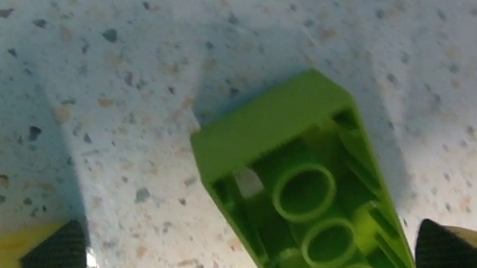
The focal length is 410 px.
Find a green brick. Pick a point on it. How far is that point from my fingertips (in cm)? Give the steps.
Where the fingertips would meet: pixel (250, 245), depth ~ 9.3 cm
Green brick: pixel (290, 170), depth ~ 7.8 cm
Forward = object depth - fingertip depth = 7.8 - 9.3 = -1.5 cm
Right of the fingertips ~ 0.7 cm
Down from the fingertips ~ -2.0 cm
Distance = sqrt(forward**2 + right**2 + down**2) = sqrt((-1.5)**2 + 0.7**2 + (-2.0)**2) = 2.6 cm
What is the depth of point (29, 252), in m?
0.072
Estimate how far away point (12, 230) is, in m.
0.091
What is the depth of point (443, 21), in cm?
10.0
